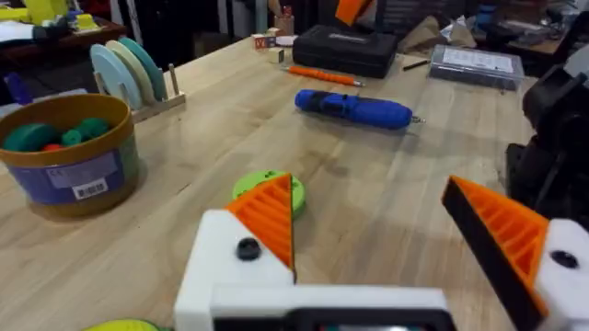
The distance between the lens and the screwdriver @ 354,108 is 0.580 meters.
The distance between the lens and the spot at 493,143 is 0.555 meters.
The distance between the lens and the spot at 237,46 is 0.959 meters.
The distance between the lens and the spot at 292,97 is 0.681 meters.
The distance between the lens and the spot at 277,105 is 0.655 meters.
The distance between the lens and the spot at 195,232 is 0.382 meters.
